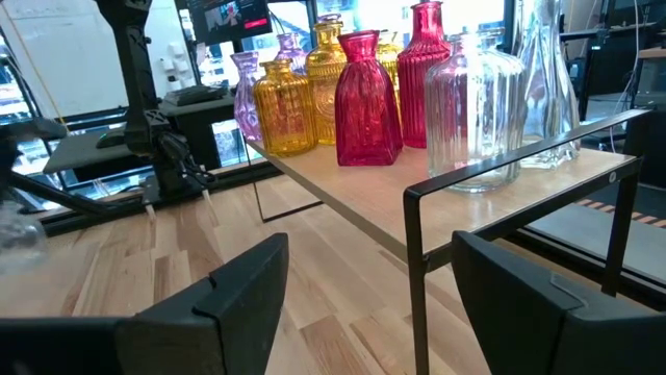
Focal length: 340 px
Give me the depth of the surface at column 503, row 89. ~8 in
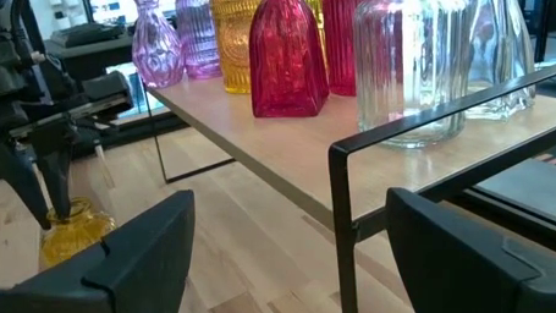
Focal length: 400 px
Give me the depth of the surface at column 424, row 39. ~8 in
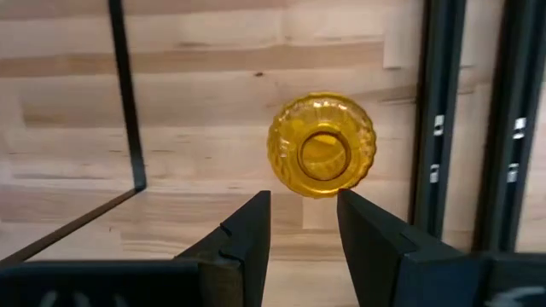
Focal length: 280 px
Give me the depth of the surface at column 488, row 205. ~9 in
